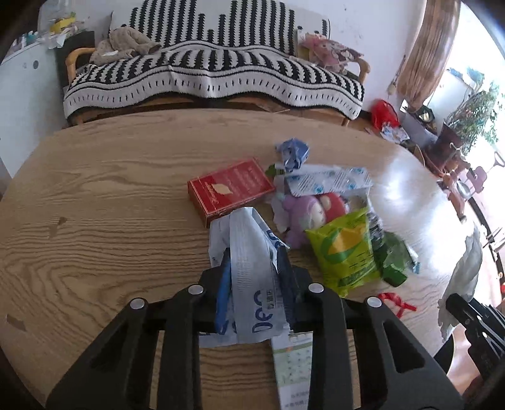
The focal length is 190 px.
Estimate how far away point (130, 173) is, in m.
0.232
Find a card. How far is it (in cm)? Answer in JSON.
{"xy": [294, 366], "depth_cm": 11.8}
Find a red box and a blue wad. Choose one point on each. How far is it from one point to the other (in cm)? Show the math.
Red box: pixel (230, 189), depth ~ 21.0 cm
Blue wad: pixel (294, 151), depth ~ 20.2 cm
Offset in the image plane ~ 8.0 cm
Depth offset = 21.0 - 20.2 = 0.8 cm
Total distance = sqrt(offset in the image plane**2 + depth offset**2) = sqrt(8.0**2 + 0.8**2) = 8.0 cm
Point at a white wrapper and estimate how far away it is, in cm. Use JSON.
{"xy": [252, 252], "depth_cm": 11.6}
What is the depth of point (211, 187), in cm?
20.8
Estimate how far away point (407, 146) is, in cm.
165.0
